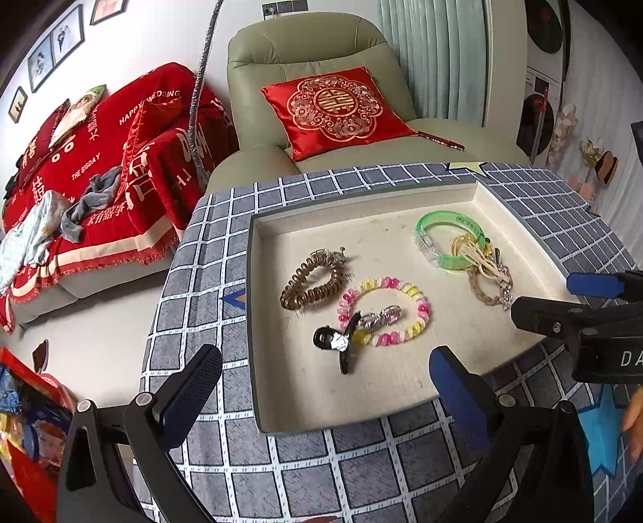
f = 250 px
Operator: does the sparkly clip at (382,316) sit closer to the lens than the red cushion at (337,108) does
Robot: Yes.
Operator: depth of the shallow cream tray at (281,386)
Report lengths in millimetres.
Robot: 164 mm.
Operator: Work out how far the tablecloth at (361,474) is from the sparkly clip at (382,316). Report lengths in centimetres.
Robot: 11.4 cm.
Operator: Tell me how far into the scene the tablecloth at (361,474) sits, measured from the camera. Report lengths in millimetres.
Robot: 121 mm.
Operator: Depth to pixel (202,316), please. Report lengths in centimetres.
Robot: 21.6 cm.
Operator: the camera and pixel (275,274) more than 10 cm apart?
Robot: Yes.
